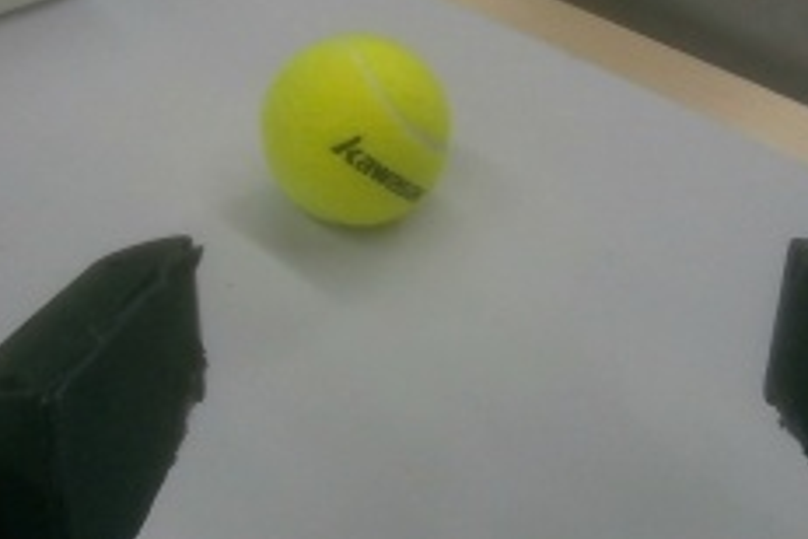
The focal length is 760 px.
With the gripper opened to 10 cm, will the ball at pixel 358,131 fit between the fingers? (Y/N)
Y

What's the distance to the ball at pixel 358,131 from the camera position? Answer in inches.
Roughly 9.7 in from the viewpoint.

